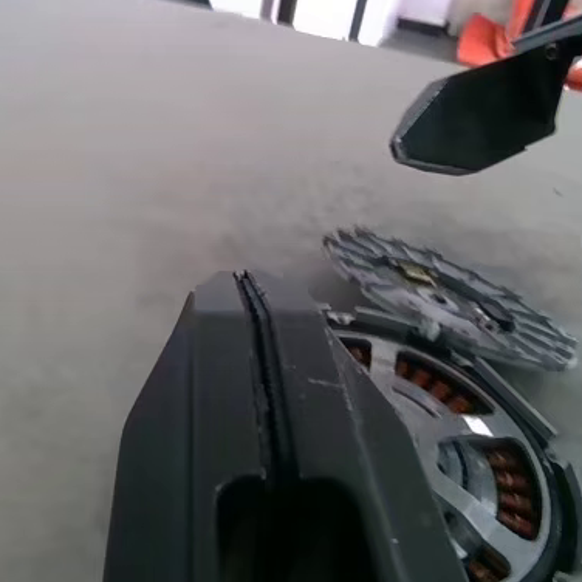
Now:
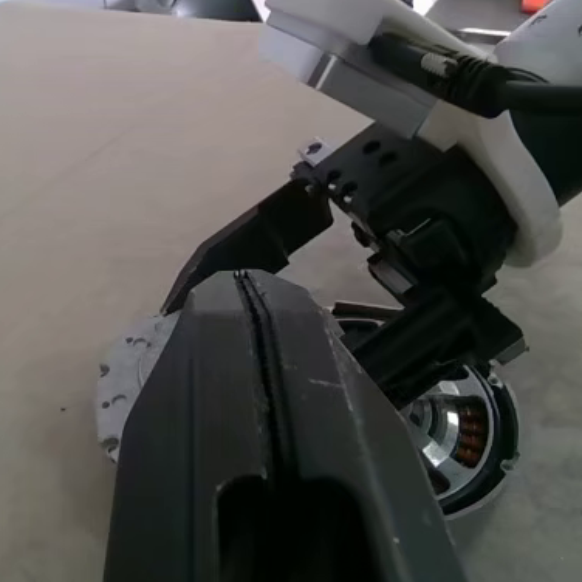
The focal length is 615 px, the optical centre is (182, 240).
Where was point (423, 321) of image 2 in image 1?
moved
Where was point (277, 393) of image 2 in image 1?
on the gripper
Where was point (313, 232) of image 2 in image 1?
moved
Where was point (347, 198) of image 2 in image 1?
moved
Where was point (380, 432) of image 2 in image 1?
on the gripper
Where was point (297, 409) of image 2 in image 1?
on the gripper
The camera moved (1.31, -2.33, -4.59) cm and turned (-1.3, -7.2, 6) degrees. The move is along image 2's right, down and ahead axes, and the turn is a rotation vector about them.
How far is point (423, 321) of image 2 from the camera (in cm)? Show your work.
Match in image 1: it moved, so can't triangulate
Depth by eye ≈ 17.3 cm
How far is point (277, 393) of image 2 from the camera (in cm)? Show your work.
Match in image 1: it moves with the camera, so can't triangulate
Depth by eye ≈ 6.5 cm
